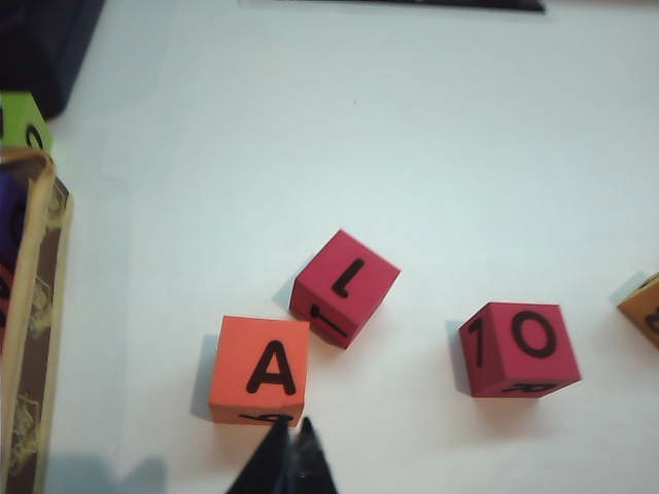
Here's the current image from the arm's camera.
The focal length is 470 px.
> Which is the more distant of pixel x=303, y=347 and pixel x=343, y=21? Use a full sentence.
In this photo, of pixel x=303, y=347 and pixel x=343, y=21, the more distant one is pixel x=343, y=21.
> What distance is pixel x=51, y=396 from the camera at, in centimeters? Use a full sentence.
Pixel x=51, y=396 is at a depth of 28.5 centimeters.
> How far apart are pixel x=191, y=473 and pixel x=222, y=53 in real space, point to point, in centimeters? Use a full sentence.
Between pixel x=191, y=473 and pixel x=222, y=53, the distance is 38.9 centimeters.
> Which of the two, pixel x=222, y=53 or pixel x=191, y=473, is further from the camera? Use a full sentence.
Measured from the camera, the farther of pixel x=222, y=53 and pixel x=191, y=473 is pixel x=222, y=53.
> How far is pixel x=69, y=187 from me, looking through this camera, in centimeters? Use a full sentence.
As far as I can tell, pixel x=69, y=187 is 36.6 centimeters from the camera.
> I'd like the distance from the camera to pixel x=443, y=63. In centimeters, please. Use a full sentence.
Pixel x=443, y=63 lies at roughly 52.6 centimeters from the camera.
